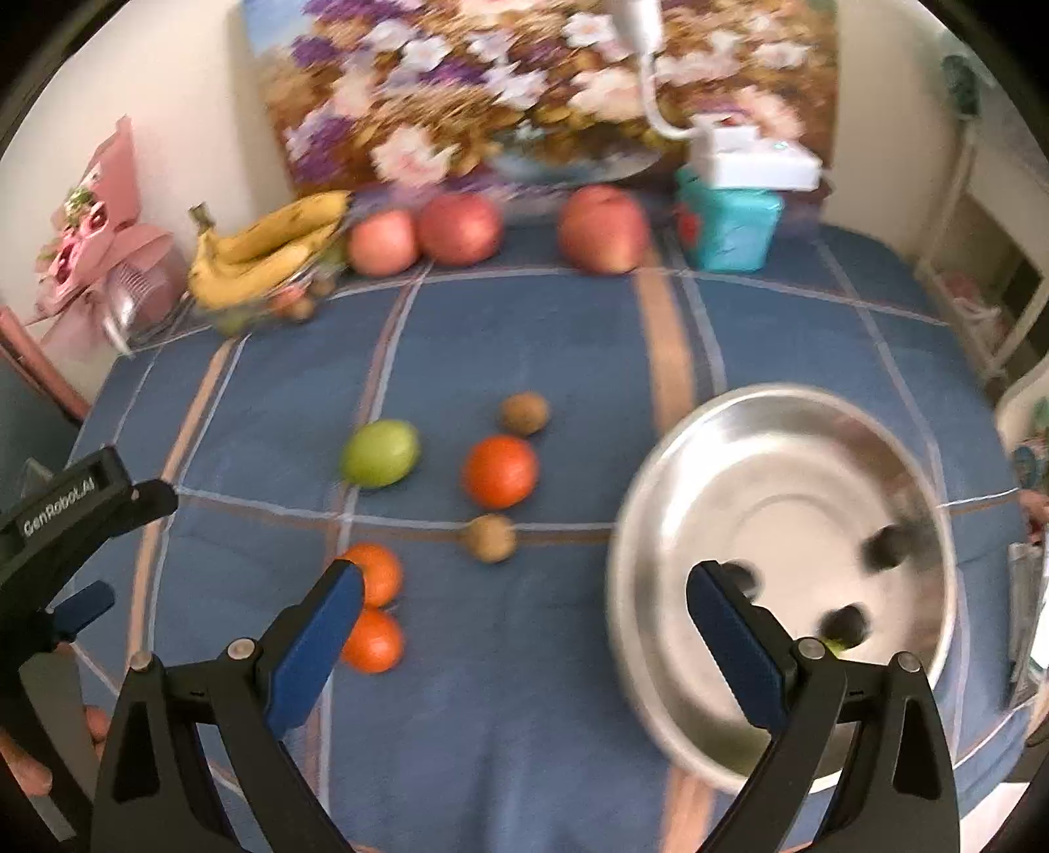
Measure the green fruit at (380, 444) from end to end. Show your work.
True size ≈ 3.8 cm
Edges: (380, 420), (380, 487)
Size in pixels = 487 - 420 = 67 px
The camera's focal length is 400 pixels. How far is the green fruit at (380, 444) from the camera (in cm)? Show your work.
Distance = focal length × true size / size in pixels = 400 × 3.8 / 67 = 22.7 cm
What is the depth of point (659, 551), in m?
0.193
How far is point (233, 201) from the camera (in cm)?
36.9
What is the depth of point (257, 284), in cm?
28.9
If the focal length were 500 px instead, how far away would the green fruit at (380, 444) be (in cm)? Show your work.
Distance = focal length × true size / size in pixels = 500 × 3.8 / 67 = 28.4 cm
